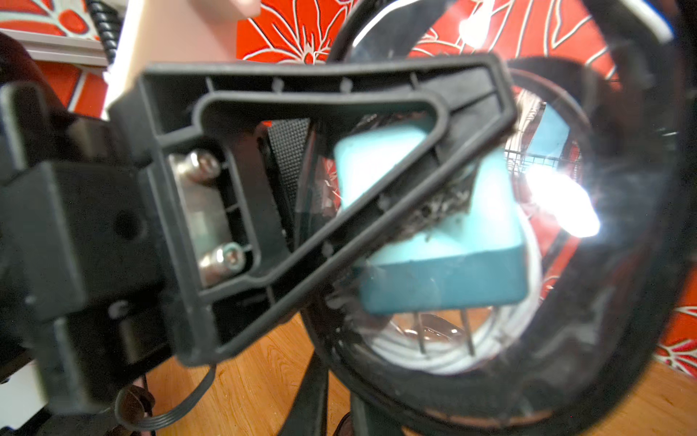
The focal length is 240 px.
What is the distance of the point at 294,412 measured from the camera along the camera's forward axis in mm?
63

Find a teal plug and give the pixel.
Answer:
(444, 276)

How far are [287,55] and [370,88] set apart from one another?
1.971 feet

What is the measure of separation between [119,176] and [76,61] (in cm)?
46.6

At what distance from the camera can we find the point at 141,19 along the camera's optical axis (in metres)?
0.074

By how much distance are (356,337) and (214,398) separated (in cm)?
39.4

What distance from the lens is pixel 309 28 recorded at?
573 millimetres

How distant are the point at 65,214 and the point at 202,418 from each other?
40.2cm

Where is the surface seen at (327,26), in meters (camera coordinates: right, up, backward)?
(-0.032, 0.430, -0.603)

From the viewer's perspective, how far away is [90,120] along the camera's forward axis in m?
0.063

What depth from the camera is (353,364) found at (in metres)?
0.078

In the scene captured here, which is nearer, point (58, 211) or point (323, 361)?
point (58, 211)

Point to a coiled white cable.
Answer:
[407,355]

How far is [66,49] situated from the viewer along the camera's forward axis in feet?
1.108

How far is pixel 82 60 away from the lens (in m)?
0.348

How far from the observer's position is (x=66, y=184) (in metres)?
0.053

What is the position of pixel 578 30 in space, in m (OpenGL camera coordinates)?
(0.067, 0.048, -0.068)

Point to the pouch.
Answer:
[471, 393]
